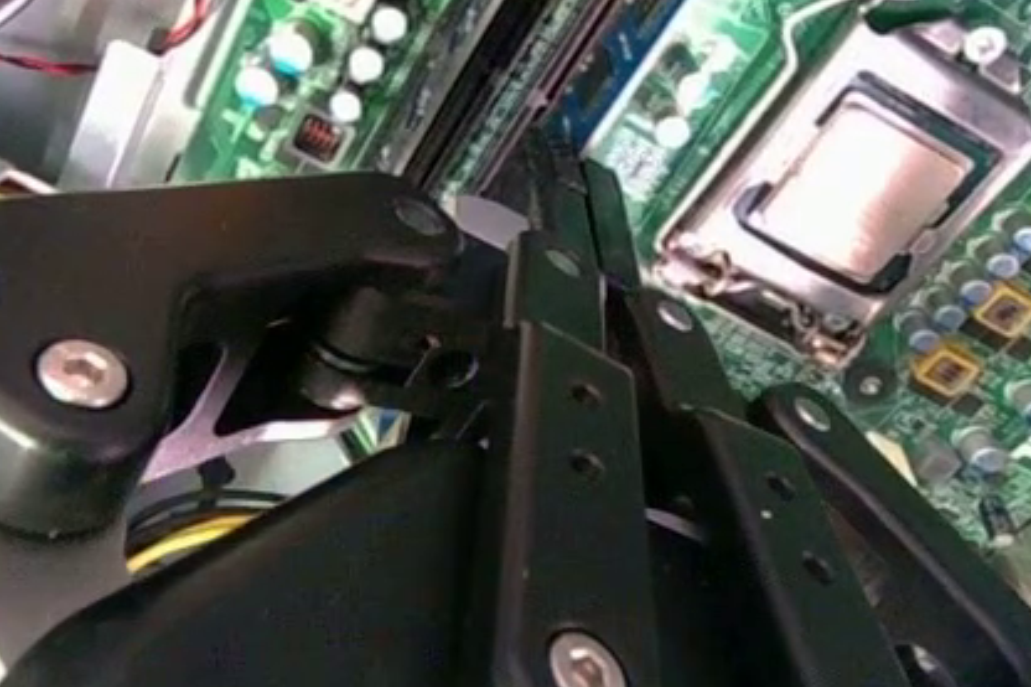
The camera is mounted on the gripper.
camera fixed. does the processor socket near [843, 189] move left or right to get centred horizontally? left
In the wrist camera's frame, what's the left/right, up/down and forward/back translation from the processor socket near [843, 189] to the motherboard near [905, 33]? 0.6 cm to the right, 2.7 cm up, 1.5 cm back
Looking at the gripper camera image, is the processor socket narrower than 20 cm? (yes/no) yes
